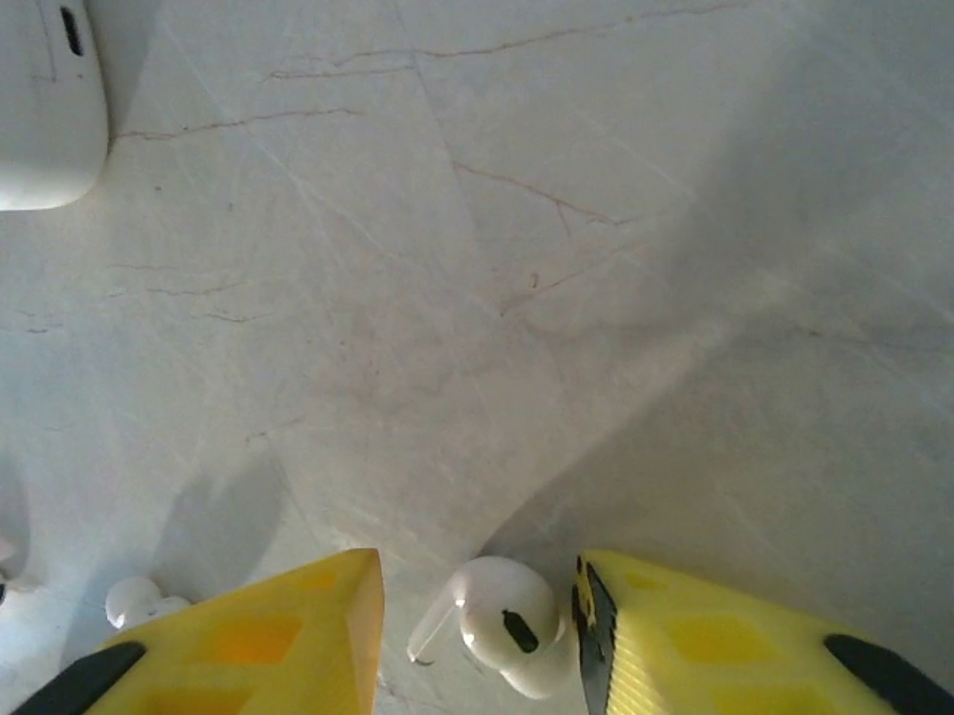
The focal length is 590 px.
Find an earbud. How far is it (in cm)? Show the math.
Pixel: (501, 604)
Edge pixels: (488, 664), (518, 563)
Apparent size = sqrt((518 - 488)^2 + (664 - 563)^2) = 105 px
Real size ≈ 1.6 cm
Depth = focal length * real size / apparent size = 590 * 1.6 / 105 = 9.0 cm
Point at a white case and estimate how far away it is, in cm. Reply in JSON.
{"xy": [54, 125], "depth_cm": 11.0}
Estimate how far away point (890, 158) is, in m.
0.06
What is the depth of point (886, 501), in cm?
7.1
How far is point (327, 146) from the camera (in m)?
0.10
